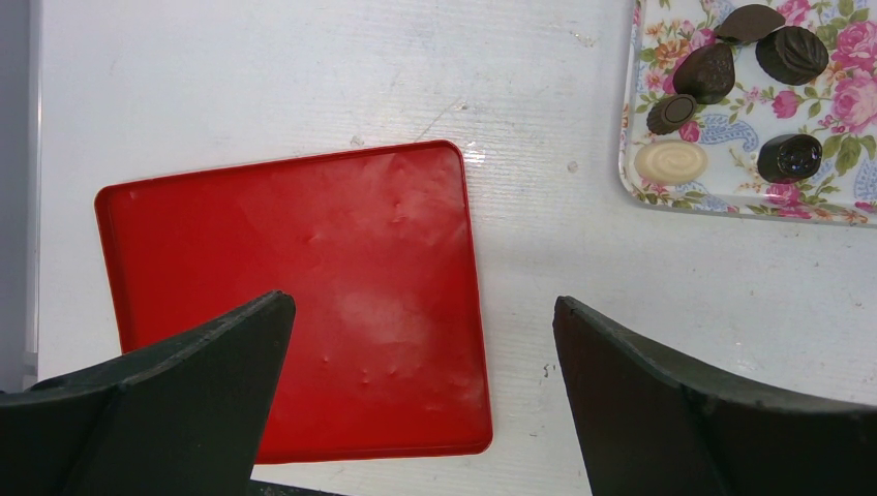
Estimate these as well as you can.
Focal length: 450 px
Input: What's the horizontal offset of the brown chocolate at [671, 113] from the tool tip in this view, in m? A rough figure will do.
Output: 0.14 m right, more or less.
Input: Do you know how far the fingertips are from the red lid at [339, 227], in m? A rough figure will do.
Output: It's 0.16 m.
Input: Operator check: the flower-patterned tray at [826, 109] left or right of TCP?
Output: Looks like right.
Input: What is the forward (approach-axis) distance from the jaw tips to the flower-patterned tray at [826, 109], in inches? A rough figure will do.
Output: 6 in along the approach axis.
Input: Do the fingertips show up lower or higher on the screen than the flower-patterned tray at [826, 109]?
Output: In the image, the fingertips appear lower than the flower-patterned tray at [826, 109].
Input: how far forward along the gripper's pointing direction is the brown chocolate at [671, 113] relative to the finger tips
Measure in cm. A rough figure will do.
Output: Roughly 14 cm.
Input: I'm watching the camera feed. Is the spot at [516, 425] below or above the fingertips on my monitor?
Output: In the image, the spot at [516, 425] is below the fingertips.
